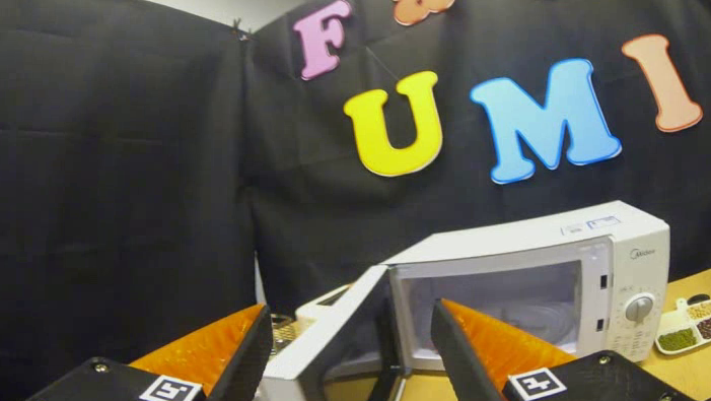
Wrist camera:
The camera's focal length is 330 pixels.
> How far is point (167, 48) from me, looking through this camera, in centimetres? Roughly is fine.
It's about 93 cm away.
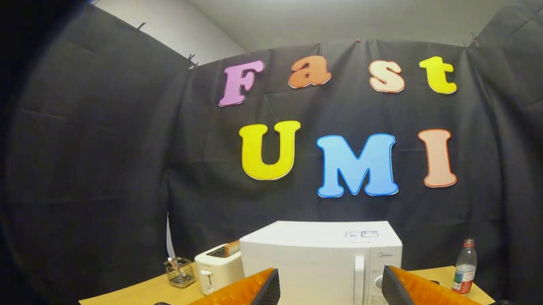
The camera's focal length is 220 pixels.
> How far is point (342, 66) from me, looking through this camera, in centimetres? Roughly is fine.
It's about 106 cm away.
